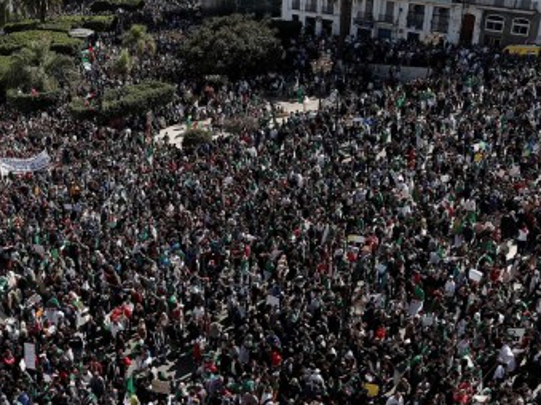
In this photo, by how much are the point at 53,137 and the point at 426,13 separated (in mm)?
33635

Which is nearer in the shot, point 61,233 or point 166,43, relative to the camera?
point 61,233

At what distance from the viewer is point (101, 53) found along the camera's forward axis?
53535 millimetres

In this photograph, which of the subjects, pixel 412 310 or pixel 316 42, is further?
pixel 316 42

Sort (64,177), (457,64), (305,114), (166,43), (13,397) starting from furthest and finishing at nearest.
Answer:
(166,43)
(457,64)
(305,114)
(64,177)
(13,397)

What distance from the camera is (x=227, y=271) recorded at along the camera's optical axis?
2042 cm

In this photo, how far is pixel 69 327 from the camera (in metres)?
17.9

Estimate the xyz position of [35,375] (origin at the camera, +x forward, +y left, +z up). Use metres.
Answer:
(16.46, 5.57, -4.13)

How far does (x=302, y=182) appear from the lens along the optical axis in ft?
87.3

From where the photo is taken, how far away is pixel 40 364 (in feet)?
54.0

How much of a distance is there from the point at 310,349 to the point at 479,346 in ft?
13.3

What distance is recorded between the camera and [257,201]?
81.2 feet

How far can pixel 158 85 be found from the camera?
4241cm

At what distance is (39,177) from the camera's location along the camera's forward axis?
27.6m

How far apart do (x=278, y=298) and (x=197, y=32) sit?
31.9m

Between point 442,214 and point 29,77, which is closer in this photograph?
point 442,214

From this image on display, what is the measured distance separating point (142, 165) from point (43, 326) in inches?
461

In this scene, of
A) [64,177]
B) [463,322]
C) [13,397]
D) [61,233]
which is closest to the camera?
[13,397]

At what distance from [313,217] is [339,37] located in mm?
33709

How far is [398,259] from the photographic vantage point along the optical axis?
2092cm

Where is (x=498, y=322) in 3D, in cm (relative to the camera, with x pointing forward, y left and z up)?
(1804, -542, -290)

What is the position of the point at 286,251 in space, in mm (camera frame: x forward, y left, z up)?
(21307, -443, -1435)

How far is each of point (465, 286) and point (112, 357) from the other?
368 inches
